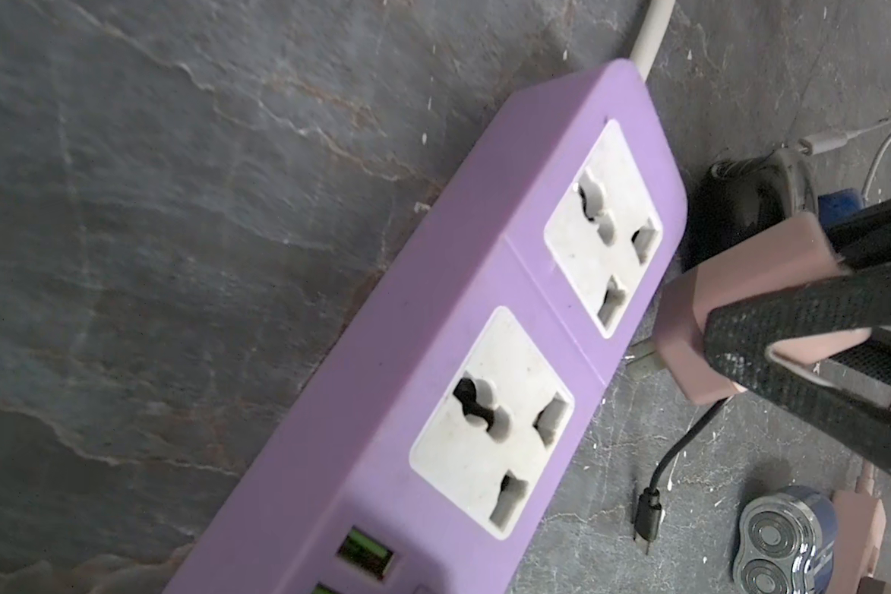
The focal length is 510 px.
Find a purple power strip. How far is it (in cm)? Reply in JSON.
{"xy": [329, 481], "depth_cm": 8.1}
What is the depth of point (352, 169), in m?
0.106
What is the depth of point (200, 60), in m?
0.087
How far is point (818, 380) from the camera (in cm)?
12.4
